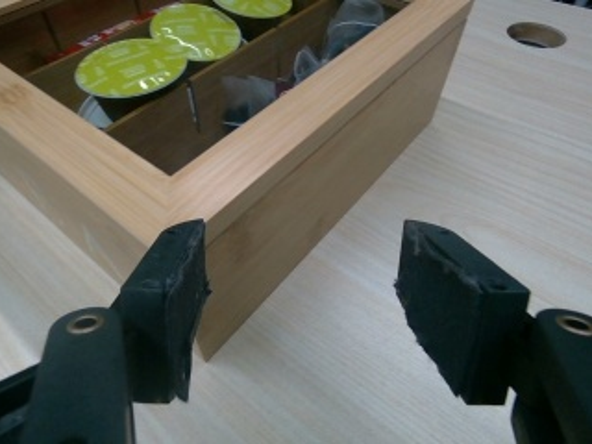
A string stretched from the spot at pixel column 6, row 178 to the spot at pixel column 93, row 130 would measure 0.143 m.
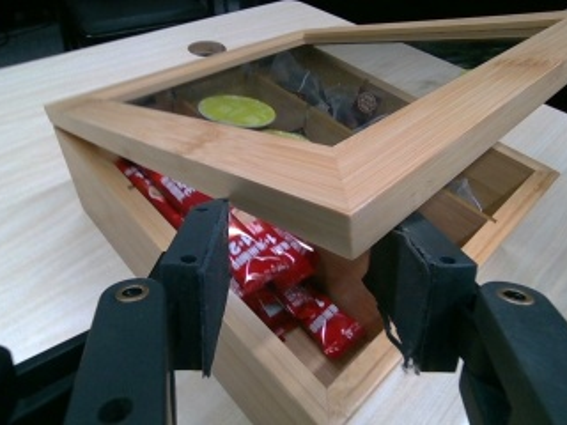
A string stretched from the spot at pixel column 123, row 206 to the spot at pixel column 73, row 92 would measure 0.272 m.
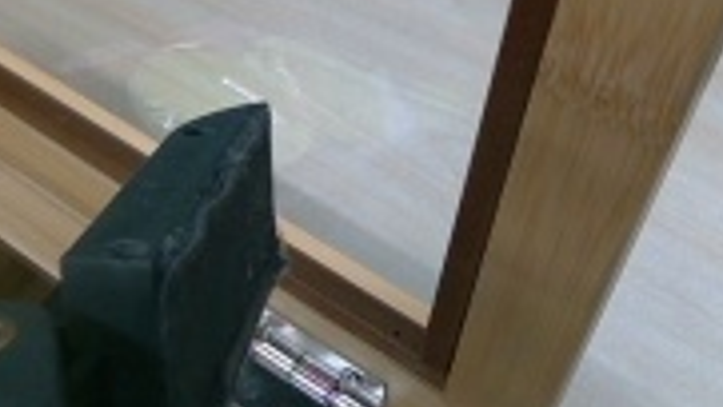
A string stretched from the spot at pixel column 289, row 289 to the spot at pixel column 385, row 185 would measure 0.107 m.
